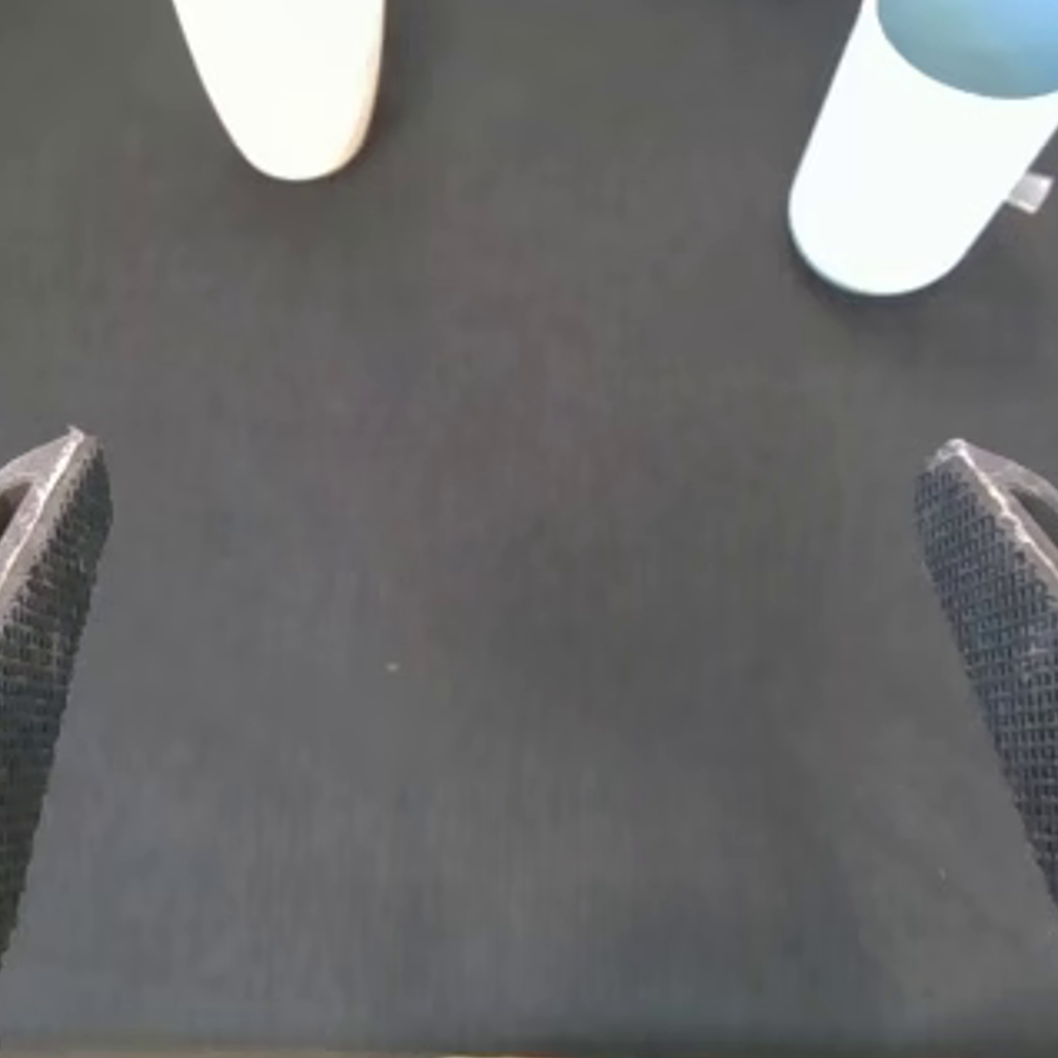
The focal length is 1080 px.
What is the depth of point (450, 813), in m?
0.32
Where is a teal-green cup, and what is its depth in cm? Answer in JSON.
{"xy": [936, 118], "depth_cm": 31.3}
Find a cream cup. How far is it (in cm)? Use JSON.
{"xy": [274, 54], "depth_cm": 36.8}
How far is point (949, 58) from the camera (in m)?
0.36
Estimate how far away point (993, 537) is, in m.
0.11
